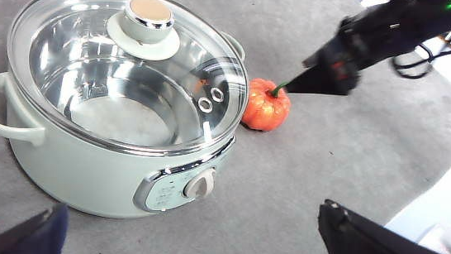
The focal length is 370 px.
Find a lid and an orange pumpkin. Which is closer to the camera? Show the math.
Lid: at (115, 62), depth ≈ 46.1 cm
Orange pumpkin: at (267, 110), depth ≈ 54.6 cm
Compare the depths: 46.1 < 54.6
Closer to the camera: lid
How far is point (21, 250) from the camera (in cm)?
10.0
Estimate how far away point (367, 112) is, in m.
0.701
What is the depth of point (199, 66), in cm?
45.6
